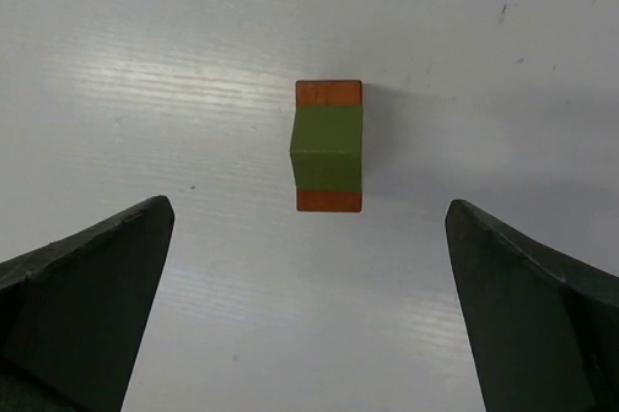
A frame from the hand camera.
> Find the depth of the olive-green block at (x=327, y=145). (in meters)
0.204 meters.
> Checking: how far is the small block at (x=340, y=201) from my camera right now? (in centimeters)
21.9 centimeters.
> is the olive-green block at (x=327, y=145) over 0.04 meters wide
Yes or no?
No.
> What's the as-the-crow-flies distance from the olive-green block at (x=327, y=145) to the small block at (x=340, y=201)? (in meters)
0.031 meters.
